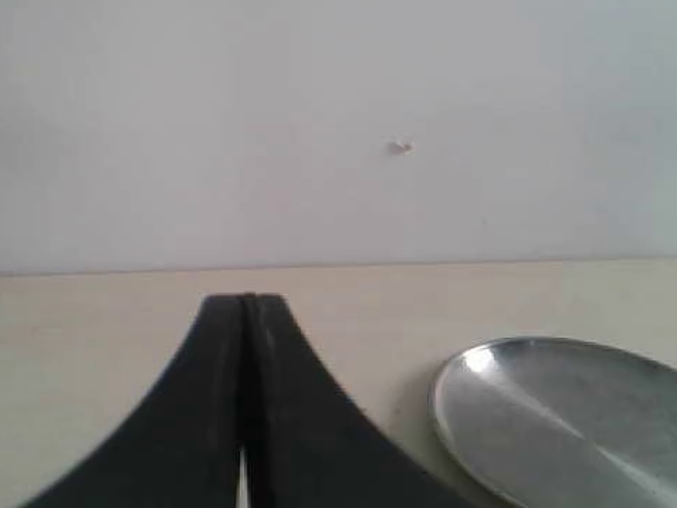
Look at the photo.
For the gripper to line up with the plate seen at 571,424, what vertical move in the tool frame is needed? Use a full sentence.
Aligning the fingers with the plate seen at 571,424, as seen in the wrist camera, takes a vertical move of 0.251 metres down.
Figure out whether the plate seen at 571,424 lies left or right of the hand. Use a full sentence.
To grasp the plate seen at 571,424, the jaws have to slide right.
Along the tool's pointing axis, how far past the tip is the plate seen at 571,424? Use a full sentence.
The approach-axis offset between the TCP and the plate seen at 571,424 is 0.267 metres.
